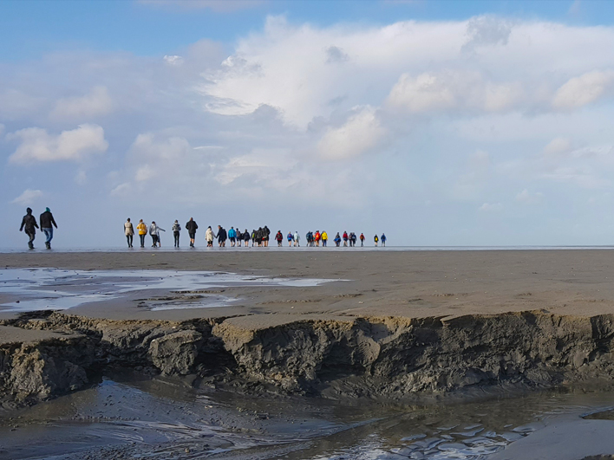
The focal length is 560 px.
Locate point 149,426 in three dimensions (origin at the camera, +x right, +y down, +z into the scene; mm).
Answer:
(-984, 1230, 3480)

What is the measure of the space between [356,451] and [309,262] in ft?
37.0

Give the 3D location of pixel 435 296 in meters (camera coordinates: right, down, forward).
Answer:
(1.47, 0.76, 6.37)

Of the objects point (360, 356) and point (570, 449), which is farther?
point (360, 356)

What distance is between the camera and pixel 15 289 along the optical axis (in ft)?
25.1

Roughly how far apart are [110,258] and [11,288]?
26.0ft

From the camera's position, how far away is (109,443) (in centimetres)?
321

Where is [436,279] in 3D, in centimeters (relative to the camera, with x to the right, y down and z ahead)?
(204, 78, 877)

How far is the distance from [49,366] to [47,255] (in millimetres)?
15562

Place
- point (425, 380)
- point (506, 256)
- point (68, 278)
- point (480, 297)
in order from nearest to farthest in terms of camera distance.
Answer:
point (425, 380)
point (480, 297)
point (68, 278)
point (506, 256)

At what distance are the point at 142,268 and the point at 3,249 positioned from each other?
14.4 m

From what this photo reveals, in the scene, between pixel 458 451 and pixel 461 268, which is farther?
pixel 461 268

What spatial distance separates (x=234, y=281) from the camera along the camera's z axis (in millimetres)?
9016

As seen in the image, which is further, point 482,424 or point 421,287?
point 421,287

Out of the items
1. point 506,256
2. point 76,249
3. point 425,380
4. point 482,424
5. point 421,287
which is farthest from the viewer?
point 76,249

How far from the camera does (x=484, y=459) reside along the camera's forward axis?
3.00m

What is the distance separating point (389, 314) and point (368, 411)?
101 centimetres

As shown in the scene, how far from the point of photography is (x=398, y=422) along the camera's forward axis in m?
3.72

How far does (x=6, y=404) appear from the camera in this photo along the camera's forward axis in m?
3.65

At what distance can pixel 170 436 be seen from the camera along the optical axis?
336 cm

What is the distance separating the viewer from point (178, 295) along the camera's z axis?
688 cm

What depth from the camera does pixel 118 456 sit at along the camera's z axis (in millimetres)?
3055

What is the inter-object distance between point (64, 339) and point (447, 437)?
2.85m
